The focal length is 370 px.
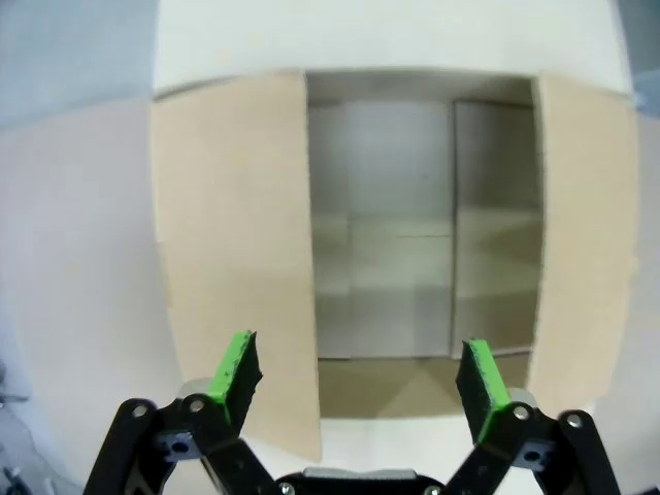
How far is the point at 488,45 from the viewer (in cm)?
18.6

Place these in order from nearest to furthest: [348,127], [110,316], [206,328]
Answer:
[206,328]
[348,127]
[110,316]

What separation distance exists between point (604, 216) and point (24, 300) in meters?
0.633

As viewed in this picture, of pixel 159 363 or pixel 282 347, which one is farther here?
pixel 159 363

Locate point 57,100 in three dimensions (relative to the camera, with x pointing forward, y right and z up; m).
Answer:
(0.332, -0.323, 0.180)

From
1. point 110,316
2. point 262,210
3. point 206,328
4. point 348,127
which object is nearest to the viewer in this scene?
point 262,210

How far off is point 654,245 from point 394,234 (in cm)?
31.0

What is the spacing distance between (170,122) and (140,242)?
0.192m

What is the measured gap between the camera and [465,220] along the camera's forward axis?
319 mm

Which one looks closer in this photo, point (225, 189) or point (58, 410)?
point (225, 189)

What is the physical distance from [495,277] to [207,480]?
43.8 cm

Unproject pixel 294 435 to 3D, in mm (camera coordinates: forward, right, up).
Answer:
(213, -22, -114)

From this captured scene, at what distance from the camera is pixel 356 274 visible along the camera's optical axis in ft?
1.113

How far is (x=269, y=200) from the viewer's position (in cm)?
18.4

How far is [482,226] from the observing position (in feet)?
1.046

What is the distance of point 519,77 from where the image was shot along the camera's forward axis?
0.629ft

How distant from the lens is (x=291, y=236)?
0.183 m

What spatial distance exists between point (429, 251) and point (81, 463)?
62.9 cm

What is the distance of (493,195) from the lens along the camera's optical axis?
31.2 cm

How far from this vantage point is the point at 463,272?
328 mm

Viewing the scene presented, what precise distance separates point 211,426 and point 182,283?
162 mm

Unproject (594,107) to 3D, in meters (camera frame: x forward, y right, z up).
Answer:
(0.171, 0.157, 0.086)

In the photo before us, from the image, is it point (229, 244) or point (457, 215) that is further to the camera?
point (457, 215)
